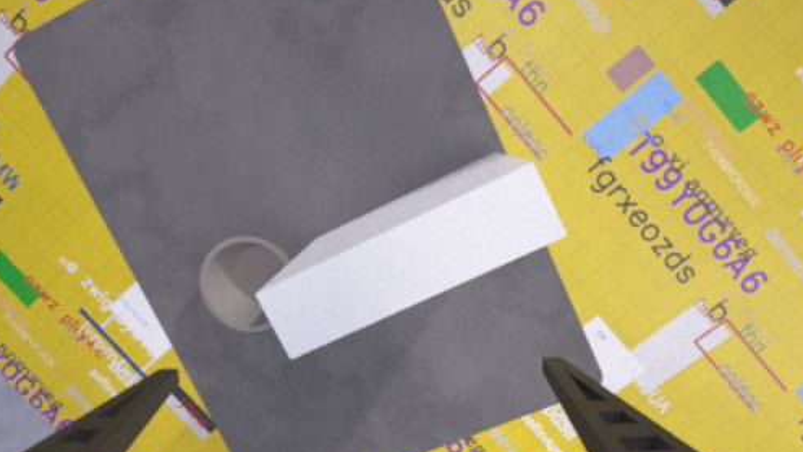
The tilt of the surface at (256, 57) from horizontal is 0°.
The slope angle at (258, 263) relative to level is 0°.
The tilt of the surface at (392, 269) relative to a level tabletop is 0°.
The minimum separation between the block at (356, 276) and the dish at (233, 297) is 1.4 cm.
